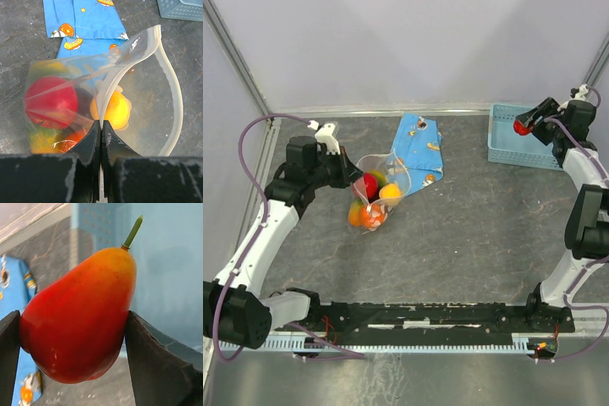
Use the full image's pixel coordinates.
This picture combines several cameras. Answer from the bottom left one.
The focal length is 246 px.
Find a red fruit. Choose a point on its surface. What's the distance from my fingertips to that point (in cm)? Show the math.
Where the fingertips would meet: at (73, 314), depth ≈ 14.9 cm
Red fruit: at (77, 317), depth ≈ 11.6 cm
Forward = object depth − fingertip depth = 11.6 − 14.9 = -3.3 cm
Right of the fingertips ≈ 0.2 cm
Down from the fingertips ≈ -0.2 cm
Straight-line distance = √(forward² + right² + down²) = √((-3.3)² + 0.2² + (-0.2)²) = 3.3 cm
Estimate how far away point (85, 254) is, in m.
0.295
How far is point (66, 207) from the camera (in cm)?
42.2
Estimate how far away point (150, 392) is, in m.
0.097
